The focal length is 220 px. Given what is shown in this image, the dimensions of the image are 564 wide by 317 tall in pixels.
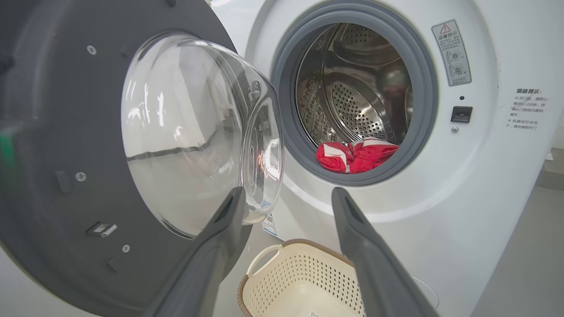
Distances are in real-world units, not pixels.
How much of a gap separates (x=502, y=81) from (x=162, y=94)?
0.369 meters

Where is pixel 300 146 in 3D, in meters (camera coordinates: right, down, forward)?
(0.044, -0.028, 0.524)

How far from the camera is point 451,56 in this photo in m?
0.268

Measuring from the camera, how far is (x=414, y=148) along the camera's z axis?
1.117 ft

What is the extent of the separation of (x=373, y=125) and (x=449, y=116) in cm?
44.8

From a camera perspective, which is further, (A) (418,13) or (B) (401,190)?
(B) (401,190)

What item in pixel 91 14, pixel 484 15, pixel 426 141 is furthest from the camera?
pixel 426 141

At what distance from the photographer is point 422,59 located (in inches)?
11.28

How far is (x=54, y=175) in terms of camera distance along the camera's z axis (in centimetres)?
13.7

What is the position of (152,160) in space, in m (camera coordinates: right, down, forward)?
(-0.125, 0.002, 0.205)

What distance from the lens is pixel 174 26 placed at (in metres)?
0.250

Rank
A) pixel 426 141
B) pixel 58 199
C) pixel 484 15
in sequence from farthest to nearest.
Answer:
pixel 426 141 → pixel 484 15 → pixel 58 199

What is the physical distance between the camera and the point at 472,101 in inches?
10.72

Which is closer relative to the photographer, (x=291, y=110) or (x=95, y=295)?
(x=95, y=295)

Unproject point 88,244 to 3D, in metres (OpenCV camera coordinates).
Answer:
(-0.144, 0.064, 0.154)

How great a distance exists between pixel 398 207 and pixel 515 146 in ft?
0.638

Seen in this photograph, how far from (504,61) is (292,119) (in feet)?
1.247

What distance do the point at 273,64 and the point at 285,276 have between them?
0.511 m

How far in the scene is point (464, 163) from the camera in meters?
0.302

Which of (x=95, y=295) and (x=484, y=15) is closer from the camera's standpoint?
(x=95, y=295)

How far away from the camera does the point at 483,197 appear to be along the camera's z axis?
11.45 inches

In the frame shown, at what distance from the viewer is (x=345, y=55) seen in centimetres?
67.4

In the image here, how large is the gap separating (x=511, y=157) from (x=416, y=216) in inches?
6.27
